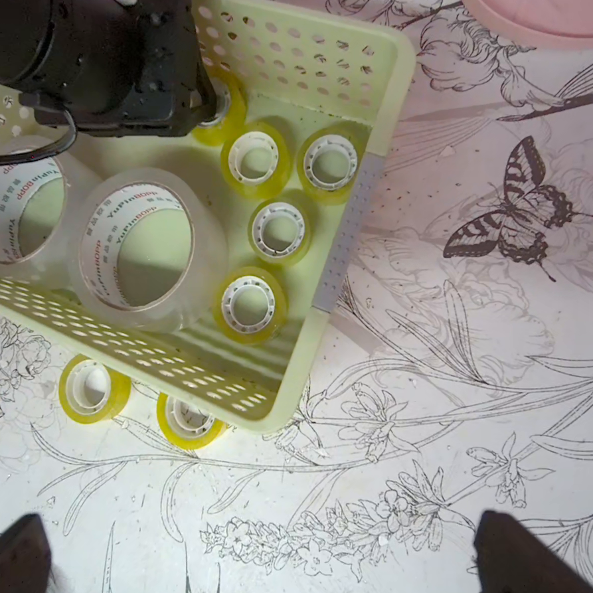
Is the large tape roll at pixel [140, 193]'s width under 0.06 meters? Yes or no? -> No
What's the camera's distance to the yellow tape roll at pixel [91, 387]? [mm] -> 333 millimeters
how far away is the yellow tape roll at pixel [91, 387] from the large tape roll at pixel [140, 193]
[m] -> 0.138 meters
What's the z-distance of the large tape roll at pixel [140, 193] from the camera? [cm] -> 31.1 centimeters
